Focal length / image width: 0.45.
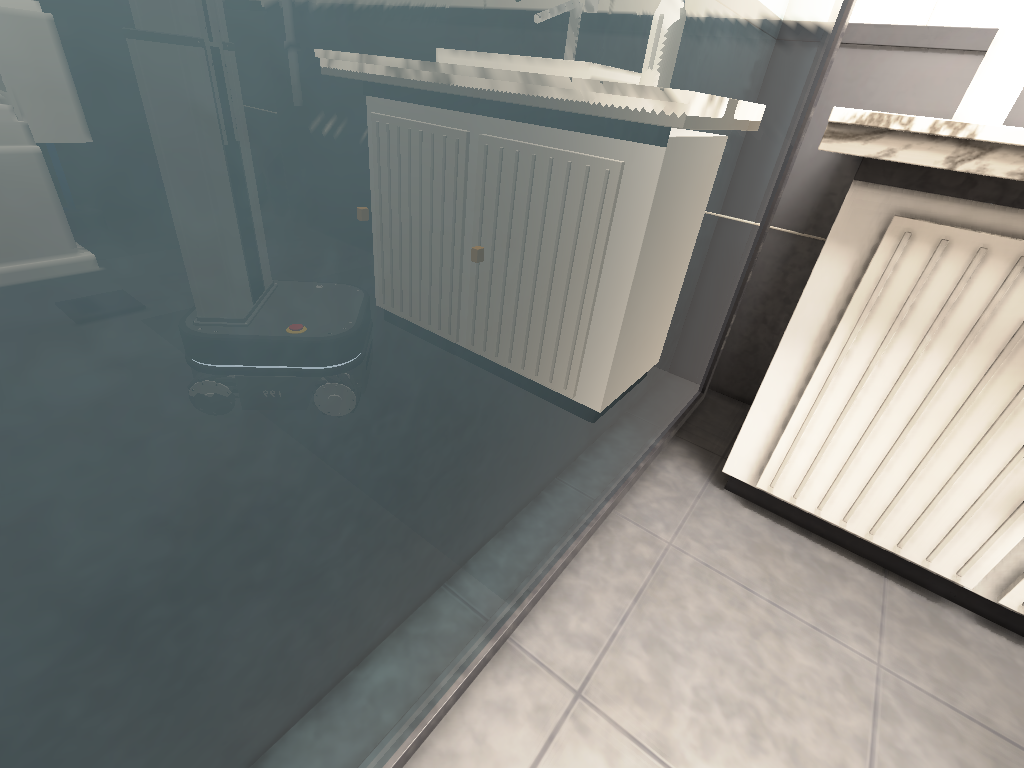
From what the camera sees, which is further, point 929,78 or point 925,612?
point 929,78

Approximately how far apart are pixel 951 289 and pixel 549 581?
2.789 ft

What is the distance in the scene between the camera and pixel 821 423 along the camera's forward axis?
990 millimetres

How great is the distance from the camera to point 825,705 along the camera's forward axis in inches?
31.54

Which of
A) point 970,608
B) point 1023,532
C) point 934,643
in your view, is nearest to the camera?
point 1023,532

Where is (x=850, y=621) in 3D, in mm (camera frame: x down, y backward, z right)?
(465, -942, 663)

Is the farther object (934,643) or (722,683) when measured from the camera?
(934,643)

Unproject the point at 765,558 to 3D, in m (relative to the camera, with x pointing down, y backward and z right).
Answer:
(0.382, -1.053, 0.555)

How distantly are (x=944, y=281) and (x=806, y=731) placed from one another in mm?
763

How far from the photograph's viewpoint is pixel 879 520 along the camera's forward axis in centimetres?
98.8

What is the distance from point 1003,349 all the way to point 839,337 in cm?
22.3

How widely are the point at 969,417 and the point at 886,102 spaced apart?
2.572 ft

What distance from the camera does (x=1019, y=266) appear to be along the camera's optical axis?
73.3cm

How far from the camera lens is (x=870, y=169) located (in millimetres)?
809

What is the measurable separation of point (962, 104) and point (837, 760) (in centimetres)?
109.8

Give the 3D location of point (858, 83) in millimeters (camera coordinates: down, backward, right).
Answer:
(-719, -1150, 829)

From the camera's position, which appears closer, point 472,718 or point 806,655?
point 472,718

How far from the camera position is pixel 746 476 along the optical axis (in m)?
1.159

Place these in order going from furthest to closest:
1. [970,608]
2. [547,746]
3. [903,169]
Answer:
[970,608] > [903,169] > [547,746]

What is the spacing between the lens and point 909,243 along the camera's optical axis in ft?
2.635

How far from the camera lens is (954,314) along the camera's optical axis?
31.57 inches

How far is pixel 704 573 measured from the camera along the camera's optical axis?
1001 mm

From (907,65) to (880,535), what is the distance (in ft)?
3.445
